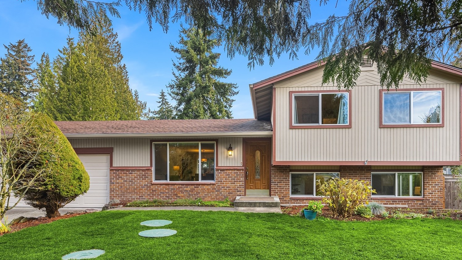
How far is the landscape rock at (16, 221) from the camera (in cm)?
644.5
